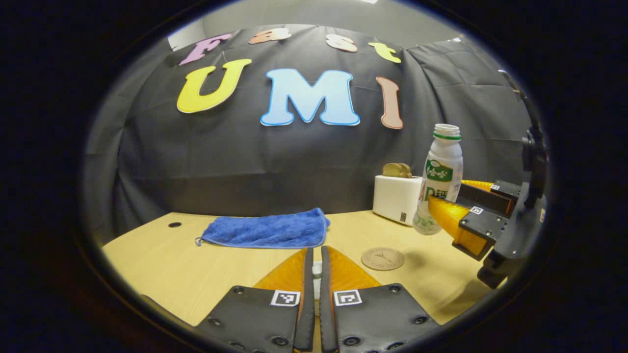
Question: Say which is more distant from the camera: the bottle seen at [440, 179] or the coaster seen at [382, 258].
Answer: The coaster

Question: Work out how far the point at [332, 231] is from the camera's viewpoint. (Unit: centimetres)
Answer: ~45.0 cm

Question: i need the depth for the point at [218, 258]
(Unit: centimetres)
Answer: ~25.5 cm

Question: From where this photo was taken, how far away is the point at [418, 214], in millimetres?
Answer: ~214 mm

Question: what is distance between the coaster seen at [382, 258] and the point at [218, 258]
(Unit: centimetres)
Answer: ~36.3 cm

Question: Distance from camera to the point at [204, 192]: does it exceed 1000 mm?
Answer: No

